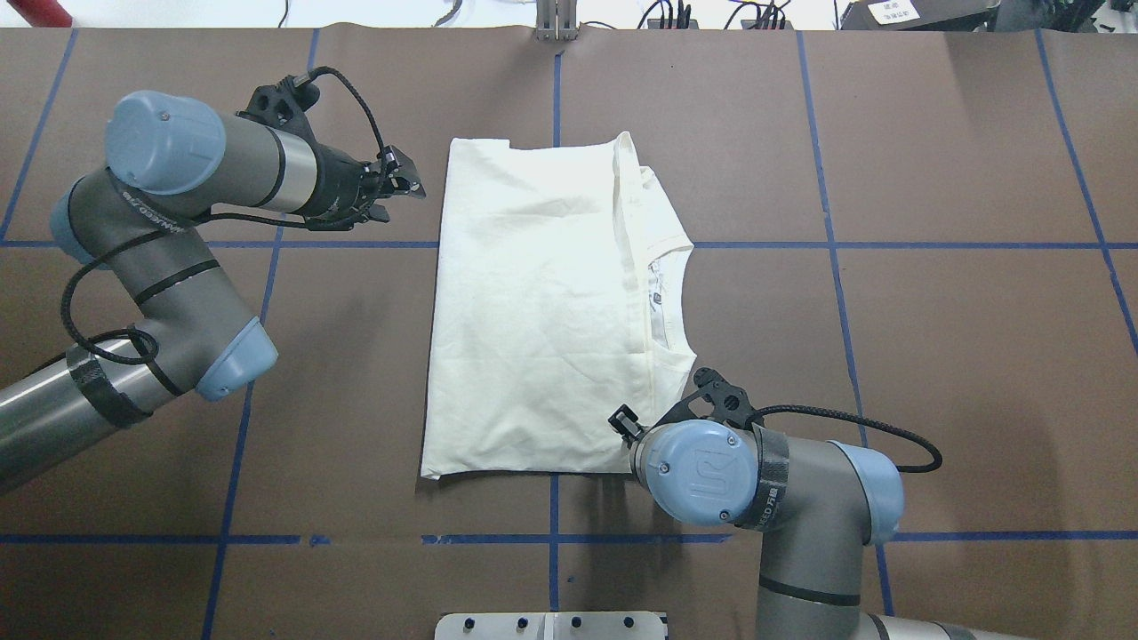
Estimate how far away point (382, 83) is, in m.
0.995
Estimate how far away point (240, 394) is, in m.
0.819
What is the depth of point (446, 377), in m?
0.804
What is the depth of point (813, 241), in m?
0.902
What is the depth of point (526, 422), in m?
0.790
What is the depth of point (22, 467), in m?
0.492
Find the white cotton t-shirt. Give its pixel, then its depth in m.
(560, 270), 0.875 m
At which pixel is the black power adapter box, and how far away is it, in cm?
(859, 15), 111.7 cm
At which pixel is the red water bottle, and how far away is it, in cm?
(38, 13), 112.4 cm
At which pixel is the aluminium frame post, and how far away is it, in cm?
(556, 20), 99.2 cm
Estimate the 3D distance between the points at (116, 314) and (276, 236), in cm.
23.3
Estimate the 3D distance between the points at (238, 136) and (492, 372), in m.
0.416
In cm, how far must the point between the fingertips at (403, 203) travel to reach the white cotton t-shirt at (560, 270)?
23.2
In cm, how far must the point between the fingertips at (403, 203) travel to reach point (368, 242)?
15.4
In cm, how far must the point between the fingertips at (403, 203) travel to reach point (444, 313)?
15.8
